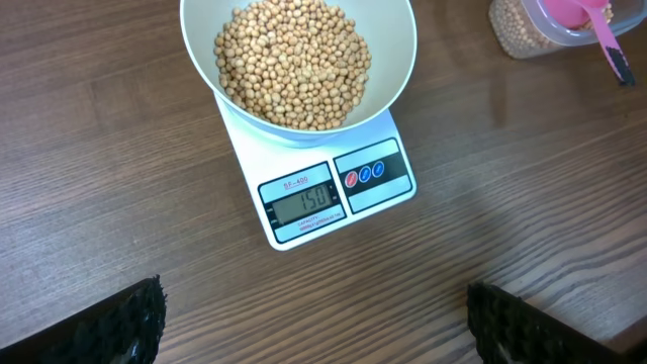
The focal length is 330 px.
how far ahead along the gripper direction is the scale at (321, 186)
Give it in centimeters. Tell me briefly. Around 20 cm to go.
how far ahead along the gripper direction is the display
Give it in centimeters. Tell me briefly. Around 19 cm to go.
how far ahead along the gripper direction is the white bowl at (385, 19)
Give it in centimeters. Tell me briefly. Around 23 cm to go.
My fingers vs the white bowl: how far apart, left to right, in centimeters? Answer in a sentence. It comes to 5 cm to the right.
For alignment with the display, is a rightward move of the end effector required? Nope.
Point the gripper at the white bowl: going by the camera picture, up or down? Tell me briefly. Should be up.
